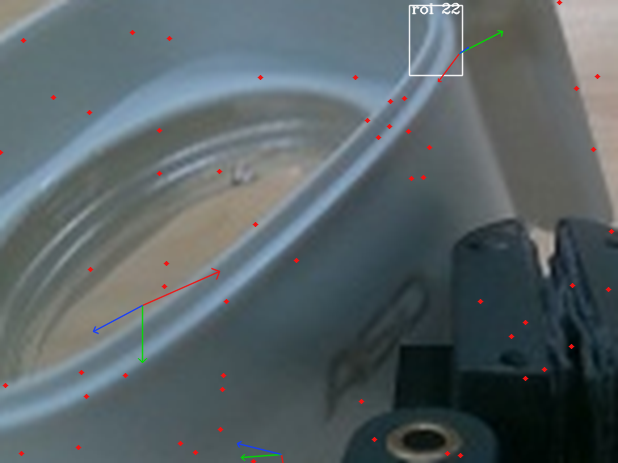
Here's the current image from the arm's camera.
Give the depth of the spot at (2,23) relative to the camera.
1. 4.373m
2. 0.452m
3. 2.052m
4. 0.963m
2

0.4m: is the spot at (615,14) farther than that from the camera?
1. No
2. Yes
1

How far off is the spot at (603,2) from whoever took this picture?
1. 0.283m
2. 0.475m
1

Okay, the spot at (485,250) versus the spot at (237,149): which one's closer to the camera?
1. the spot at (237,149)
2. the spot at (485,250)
2

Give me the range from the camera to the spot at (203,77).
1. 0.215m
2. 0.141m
2

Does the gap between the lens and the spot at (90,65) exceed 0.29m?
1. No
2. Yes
1

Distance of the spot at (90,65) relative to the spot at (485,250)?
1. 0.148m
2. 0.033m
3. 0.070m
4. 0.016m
3

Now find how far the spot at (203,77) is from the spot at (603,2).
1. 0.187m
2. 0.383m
1

